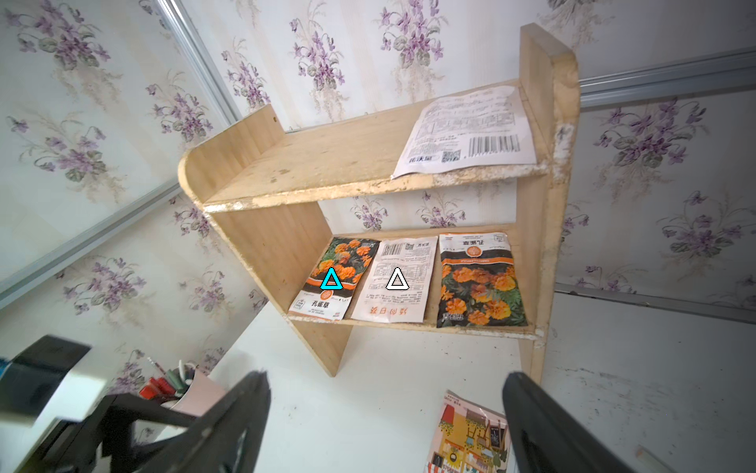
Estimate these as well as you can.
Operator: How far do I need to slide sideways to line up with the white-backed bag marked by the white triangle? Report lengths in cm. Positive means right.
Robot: 2.5
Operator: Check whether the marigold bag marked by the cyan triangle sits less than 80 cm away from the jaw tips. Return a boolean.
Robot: true
